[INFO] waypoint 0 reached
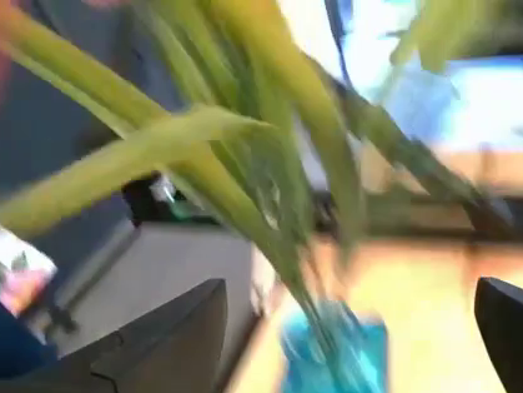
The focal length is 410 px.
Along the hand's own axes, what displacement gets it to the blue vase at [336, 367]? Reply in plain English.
Expressed in the hand's own frame, the displacement to the blue vase at [336, 367] is 0.0 cm to the left, 10.3 cm down and 9.5 cm forward.
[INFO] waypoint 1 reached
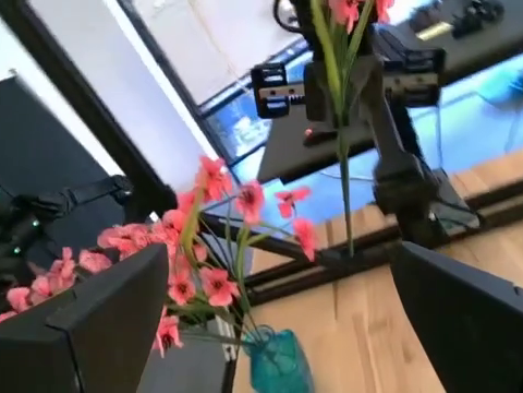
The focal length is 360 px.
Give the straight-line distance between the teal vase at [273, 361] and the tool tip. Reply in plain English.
Distance from the fingertips to the teal vase at [273, 361]: 39.0 cm.
